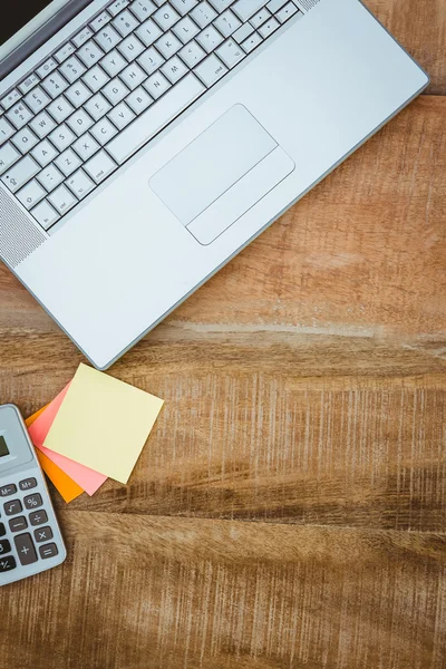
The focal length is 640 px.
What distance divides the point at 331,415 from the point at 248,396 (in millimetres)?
90

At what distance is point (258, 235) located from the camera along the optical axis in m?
0.64

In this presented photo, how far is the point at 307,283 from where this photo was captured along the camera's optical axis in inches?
26.5

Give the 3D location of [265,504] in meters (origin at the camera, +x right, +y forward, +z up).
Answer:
(0.05, 0.68, -0.18)

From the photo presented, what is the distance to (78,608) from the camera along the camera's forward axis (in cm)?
68

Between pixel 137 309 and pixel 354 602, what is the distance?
377mm

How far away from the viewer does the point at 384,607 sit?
0.67 meters

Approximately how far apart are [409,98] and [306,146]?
0.11 meters

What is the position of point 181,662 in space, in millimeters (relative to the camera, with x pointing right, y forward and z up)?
(-44, 672, -343)

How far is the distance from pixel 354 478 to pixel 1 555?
37cm

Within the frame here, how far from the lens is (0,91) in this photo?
23.9 inches

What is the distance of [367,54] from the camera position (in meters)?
0.62

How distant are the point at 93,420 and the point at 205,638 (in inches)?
10.1

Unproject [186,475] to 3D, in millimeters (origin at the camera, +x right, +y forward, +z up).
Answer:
(-38, 677, -149)

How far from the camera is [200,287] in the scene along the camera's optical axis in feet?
2.17

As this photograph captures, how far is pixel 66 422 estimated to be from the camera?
68cm

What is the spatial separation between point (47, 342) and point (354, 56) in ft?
1.39

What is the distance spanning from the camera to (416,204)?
67cm
